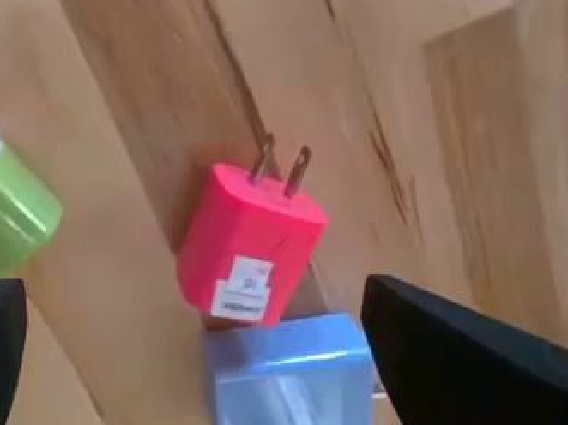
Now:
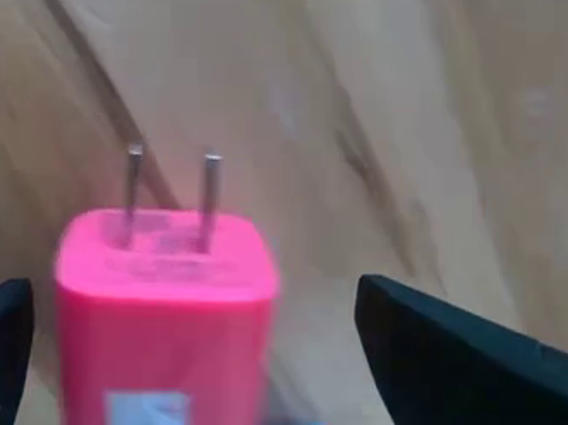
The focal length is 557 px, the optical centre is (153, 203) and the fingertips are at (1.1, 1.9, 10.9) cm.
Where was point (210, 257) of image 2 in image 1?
[293, 202]
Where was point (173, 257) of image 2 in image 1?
[275, 197]
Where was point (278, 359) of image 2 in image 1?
[322, 268]
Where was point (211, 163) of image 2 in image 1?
[301, 163]
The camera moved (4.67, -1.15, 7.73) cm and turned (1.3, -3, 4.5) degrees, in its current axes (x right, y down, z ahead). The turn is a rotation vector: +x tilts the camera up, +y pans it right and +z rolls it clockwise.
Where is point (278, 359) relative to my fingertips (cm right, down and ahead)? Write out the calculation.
In image 1: (322, 268)
Lens distortion: small
With the camera's turn undone = (322, 268) rotated by (-1.3, 3, -4.5) degrees = (360, 267)
Parallax in y = 267 − 359 = -92 px
Pixels from centre = 267 − 203 = 64 px
Depth = (focal length × move down − pixels from centre × move ahead) / parallax = (557 × (-1.15) − 64 × 7.73) / (-92) = (-640.55 − 494.72) / (-92) = -1135.27 / (-92) = 12.3 cm
Right of the camera = (x − centre x) × depth / focal length = (278 − 153) × 12.3 / 557 = 2.8 cm
Down from the camera = (y − centre y) × depth / focal length = (359 − 203) × 12.3 / 557 = 3.4 cm
From the fingertips = (right, down, depth) − fingertips = (2.8, 3.4, 12.3) − (1.1, 1.9, 10.9) = (1.7, 1.5, 1.4) cm
Is that point where the fingertips would close? no
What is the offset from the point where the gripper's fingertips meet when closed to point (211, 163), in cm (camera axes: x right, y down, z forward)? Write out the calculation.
In image 1: (301, 163)
Lens distortion: small
With the camera's turn undone = (301, 163) rotated by (-1.3, 3, -4.5) degrees = (329, 162)
Parallax in x = 329 − 211 = 118 px
Pixels from centre = 329 − 153 = 176 px
Depth = (focal length × move right − pixels from centre × move ahead) / parallax = (557 × 4.67 − 176 × 7.73) / 118 = (2601.19 − 1360.48) / 118 = 1240.71 / 118 = 10.5 cm
Right of the camera = (x − centre x) × depth / focal length = (211 − 153) × 10.5 / 557 = 1.1 cm
Down from the camera = (y − centre y) × depth / focal length = (163 − 203) × 10.5 / 557 = -0.8 cm
From the fingertips = (right, down, depth) − fingertips = (1.1, -0.8, 10.5) − (1.1, 1.9, 10.9) = (0.0, -2.7, -0.4) cm
Is that point where the fingertips would close? no
